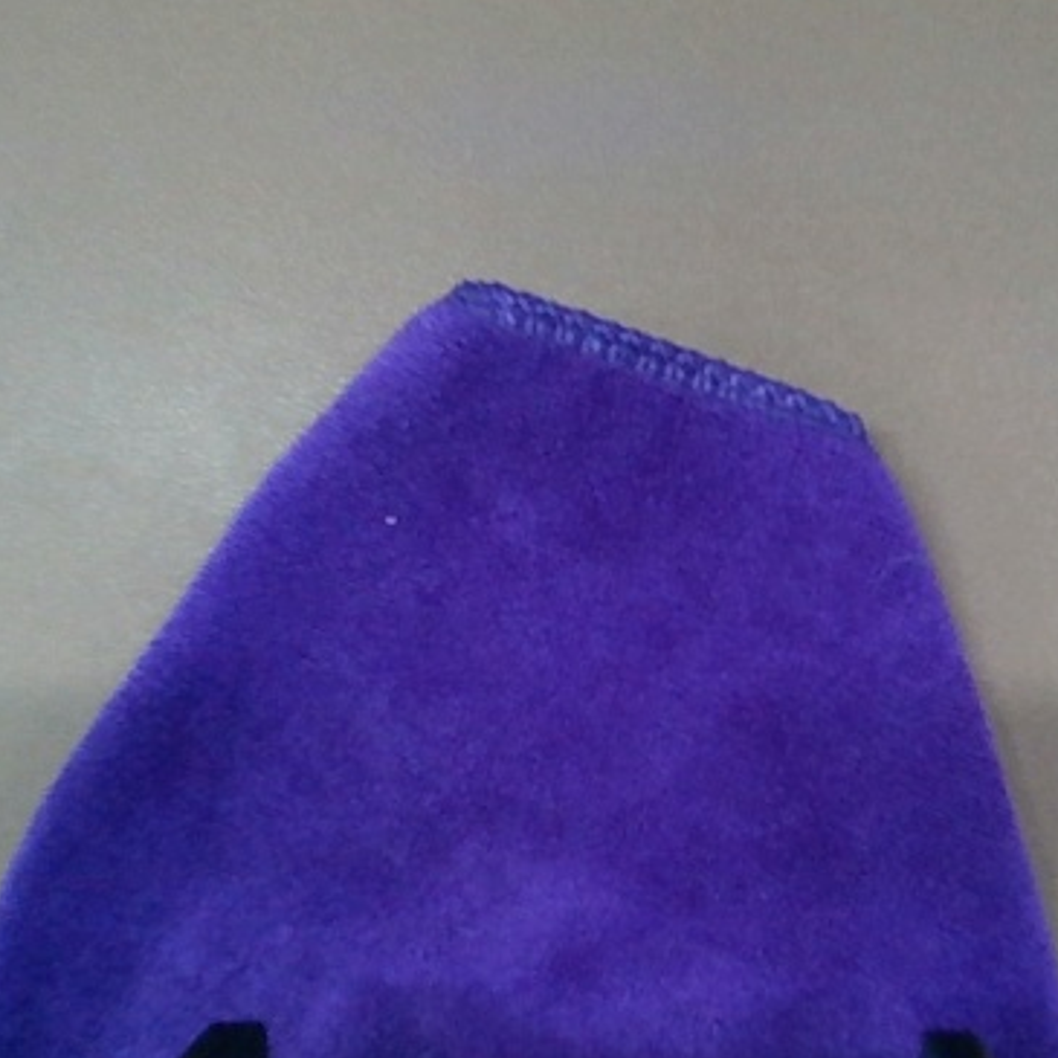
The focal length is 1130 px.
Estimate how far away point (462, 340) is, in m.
0.167
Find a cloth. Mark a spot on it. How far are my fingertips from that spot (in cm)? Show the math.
Where the fingertips would meet: pixel (605, 1053), depth ≈ 16.4 cm
Cloth: pixel (529, 815), depth ≈ 17.5 cm
Ahead = object depth − fingertip depth = 17.5 − 16.4 = 1.1 cm
Right of the fingertips ≈ -1.3 cm
Down from the fingertips ≈ -3.3 cm
Total distance = √(ahead² + right² + down²) = √(1.1² + (-1.3)² + (-3.3)²) = 3.7 cm
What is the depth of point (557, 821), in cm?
17.5
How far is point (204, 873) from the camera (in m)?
0.180
